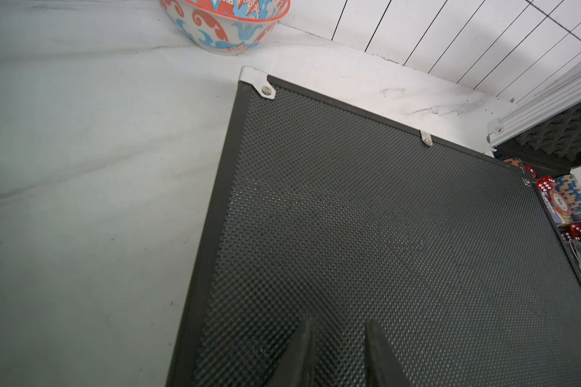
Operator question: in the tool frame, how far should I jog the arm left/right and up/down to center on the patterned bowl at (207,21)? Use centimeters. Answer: Left: 9.6 centimeters, then up: 12.0 centimeters
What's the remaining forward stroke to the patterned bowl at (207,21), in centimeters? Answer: Approx. 17.1 centimeters
